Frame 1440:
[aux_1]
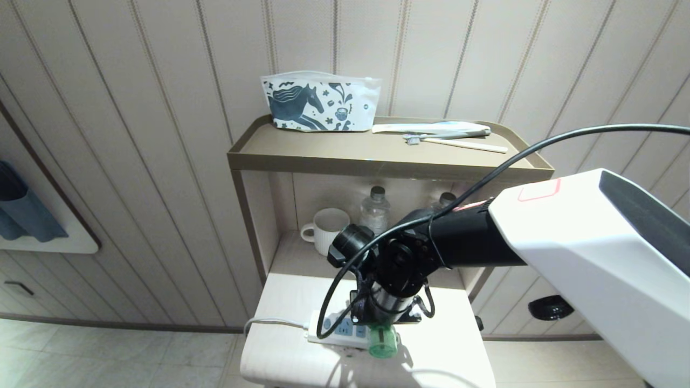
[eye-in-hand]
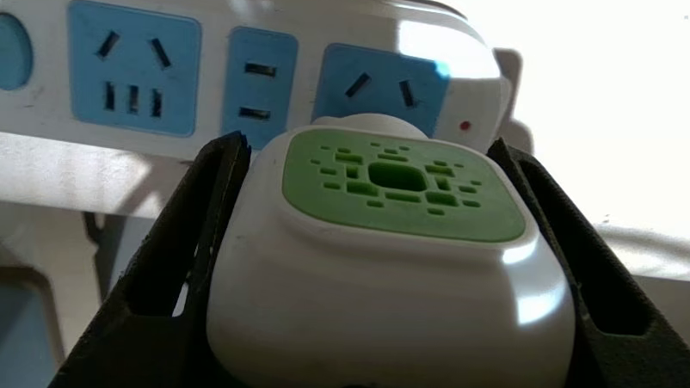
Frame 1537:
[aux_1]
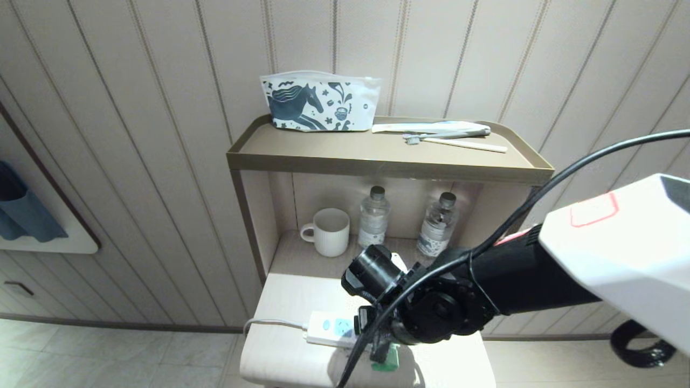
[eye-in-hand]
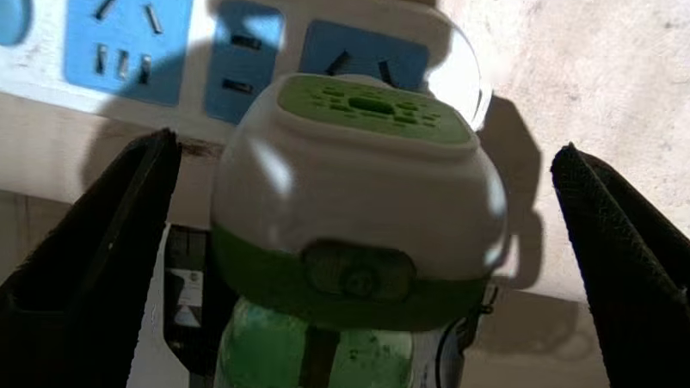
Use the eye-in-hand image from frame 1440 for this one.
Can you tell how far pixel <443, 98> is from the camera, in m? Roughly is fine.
Maybe 0.14 m.
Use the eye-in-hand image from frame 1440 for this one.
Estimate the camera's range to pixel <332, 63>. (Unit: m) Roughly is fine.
0.13 m or so.
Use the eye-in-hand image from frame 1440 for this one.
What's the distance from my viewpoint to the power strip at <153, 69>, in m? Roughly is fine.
It's 0.13 m away.
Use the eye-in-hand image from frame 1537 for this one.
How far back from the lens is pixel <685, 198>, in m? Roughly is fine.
Roughly 0.18 m.
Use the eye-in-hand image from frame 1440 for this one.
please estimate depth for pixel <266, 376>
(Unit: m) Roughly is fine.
The camera is 0.07 m from pixel <266, 376>.
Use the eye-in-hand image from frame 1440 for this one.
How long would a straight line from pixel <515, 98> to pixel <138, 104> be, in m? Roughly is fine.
The distance is about 0.10 m.
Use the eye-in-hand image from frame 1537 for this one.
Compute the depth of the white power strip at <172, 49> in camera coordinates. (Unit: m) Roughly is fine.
It's 0.15 m away.
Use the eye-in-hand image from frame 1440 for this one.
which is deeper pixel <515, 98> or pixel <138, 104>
Pixel <515, 98>, I'd say.
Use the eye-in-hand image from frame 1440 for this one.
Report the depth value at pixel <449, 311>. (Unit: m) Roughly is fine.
Roughly 0.07 m from the viewpoint.
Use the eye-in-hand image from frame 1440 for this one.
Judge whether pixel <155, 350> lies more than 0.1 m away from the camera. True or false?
false
